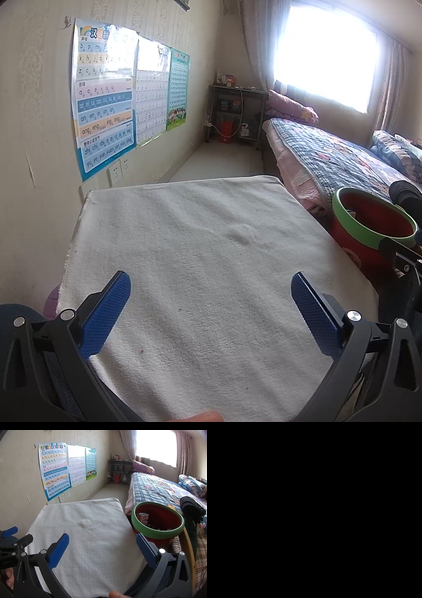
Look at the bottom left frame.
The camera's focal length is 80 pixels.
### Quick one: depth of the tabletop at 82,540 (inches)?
12.0 inches

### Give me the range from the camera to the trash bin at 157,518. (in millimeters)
400 millimeters

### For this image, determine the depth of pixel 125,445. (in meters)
1.755 meters

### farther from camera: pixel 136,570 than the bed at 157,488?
no

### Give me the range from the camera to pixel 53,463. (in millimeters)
596 millimeters

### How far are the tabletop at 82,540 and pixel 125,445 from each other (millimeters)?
2670 millimeters

